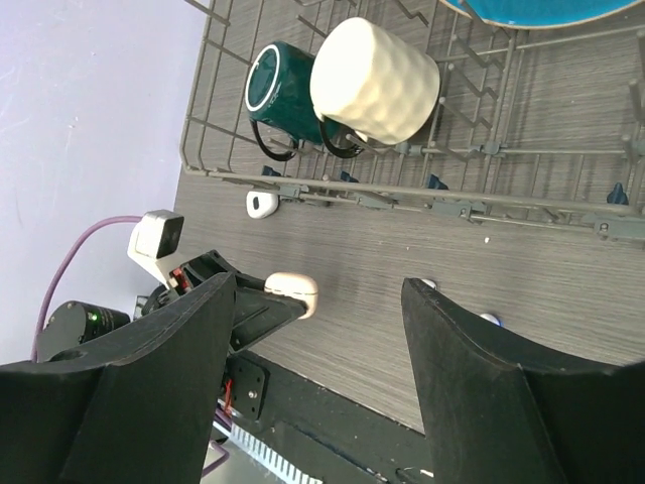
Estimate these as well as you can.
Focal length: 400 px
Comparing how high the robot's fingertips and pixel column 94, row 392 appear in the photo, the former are higher.
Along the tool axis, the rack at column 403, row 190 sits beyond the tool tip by 8.9 cm.
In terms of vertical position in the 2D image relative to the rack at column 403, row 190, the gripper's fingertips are further down.
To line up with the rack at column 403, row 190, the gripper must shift right.
